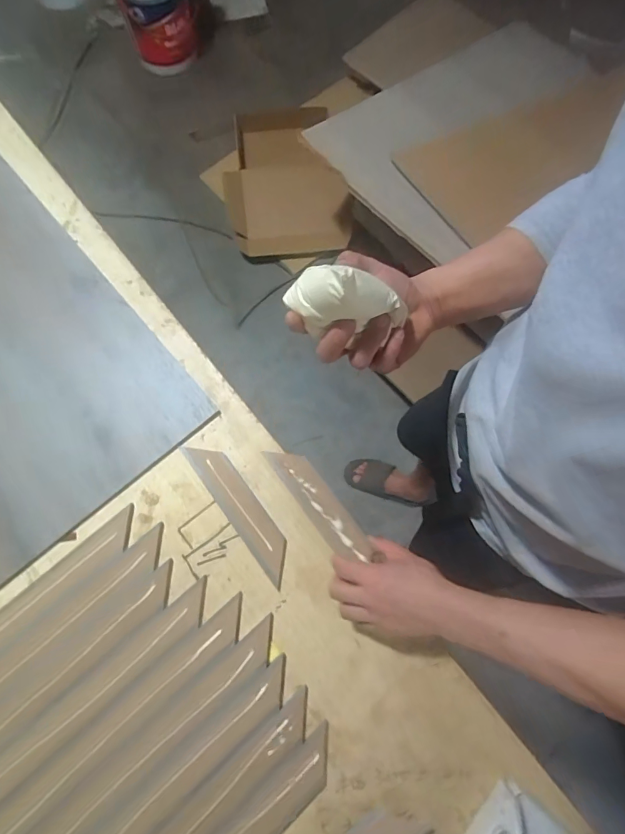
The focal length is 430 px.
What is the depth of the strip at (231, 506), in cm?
56.7
